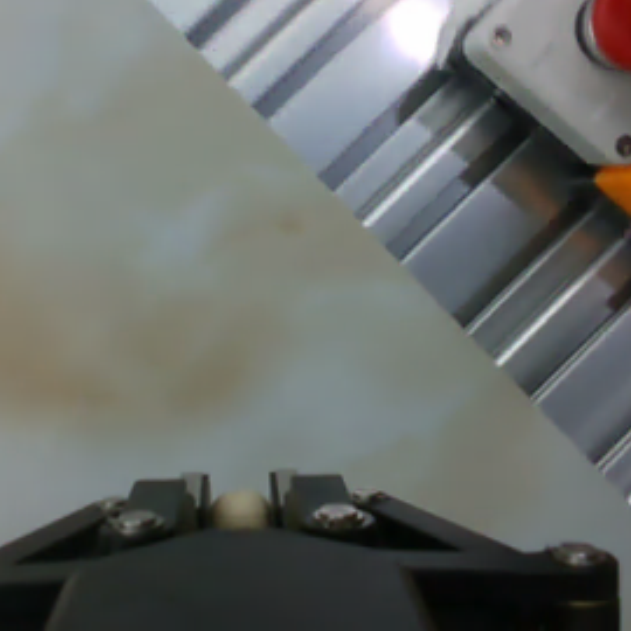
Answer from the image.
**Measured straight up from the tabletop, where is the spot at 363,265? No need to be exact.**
0 mm

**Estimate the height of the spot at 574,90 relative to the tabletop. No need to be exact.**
66 mm

